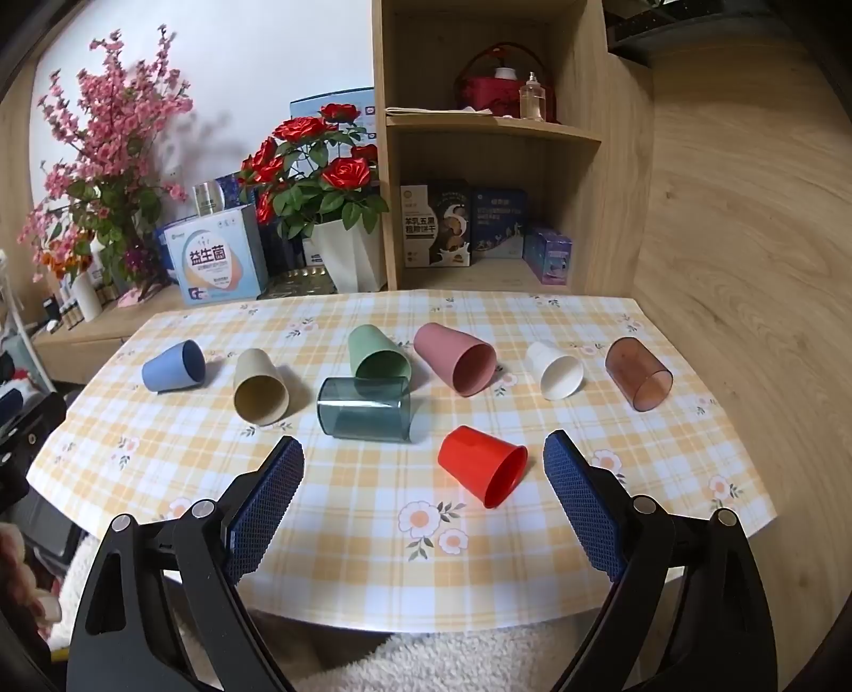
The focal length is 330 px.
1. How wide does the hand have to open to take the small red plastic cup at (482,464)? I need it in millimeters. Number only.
54
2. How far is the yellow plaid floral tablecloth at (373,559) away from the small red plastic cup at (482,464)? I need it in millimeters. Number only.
128
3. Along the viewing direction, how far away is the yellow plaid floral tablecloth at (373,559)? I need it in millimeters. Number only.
245
